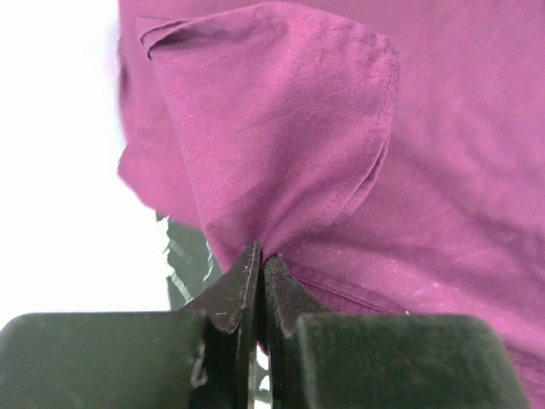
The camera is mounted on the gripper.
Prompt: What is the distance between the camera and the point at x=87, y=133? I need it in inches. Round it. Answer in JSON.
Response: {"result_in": 12}

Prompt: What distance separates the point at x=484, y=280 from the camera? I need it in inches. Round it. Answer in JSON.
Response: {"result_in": 9}

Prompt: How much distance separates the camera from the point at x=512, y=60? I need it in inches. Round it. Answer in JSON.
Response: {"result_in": 8}

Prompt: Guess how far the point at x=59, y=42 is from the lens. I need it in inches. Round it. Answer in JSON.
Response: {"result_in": 11}

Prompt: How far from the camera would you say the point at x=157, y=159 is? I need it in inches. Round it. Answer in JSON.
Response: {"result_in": 12}

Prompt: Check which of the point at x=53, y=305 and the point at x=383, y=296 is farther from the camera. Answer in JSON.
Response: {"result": "point at x=53, y=305"}

